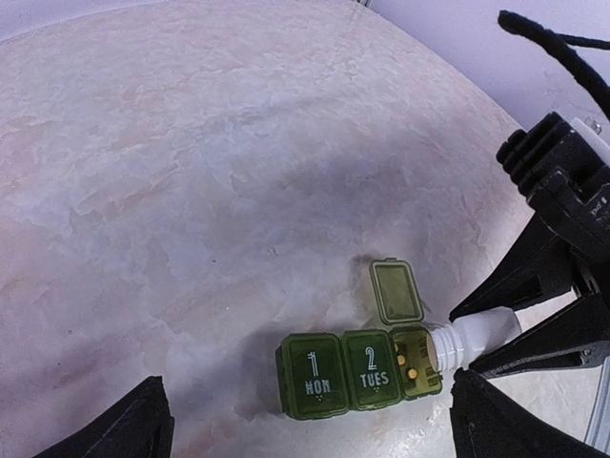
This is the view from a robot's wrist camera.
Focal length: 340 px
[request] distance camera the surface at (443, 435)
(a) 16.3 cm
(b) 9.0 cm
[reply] a
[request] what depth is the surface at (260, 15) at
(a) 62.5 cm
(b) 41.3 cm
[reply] b
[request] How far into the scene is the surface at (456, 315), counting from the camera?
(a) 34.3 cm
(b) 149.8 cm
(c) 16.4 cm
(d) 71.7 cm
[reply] c
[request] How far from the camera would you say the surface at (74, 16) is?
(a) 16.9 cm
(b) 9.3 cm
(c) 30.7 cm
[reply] c
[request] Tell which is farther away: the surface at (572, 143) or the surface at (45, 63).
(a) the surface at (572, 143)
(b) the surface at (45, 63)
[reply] b
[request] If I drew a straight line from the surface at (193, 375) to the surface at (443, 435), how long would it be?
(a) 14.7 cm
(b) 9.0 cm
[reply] a
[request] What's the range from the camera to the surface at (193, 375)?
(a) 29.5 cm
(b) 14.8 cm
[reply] b
